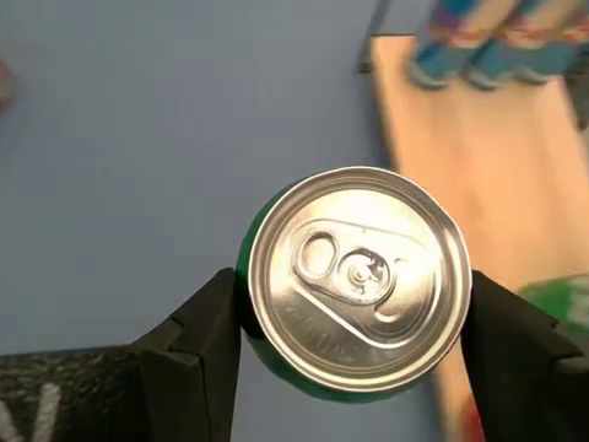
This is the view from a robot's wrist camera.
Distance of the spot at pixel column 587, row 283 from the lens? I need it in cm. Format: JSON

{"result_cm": 25.9}

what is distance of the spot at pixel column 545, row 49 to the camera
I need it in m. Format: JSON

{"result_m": 0.340}

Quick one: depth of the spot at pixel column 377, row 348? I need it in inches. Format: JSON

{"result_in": 3.5}

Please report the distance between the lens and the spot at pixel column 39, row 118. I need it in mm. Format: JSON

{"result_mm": 372}

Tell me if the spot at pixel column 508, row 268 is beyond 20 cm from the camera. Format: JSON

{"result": true}

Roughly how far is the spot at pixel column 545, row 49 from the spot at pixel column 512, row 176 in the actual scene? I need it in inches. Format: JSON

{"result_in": 4.5}

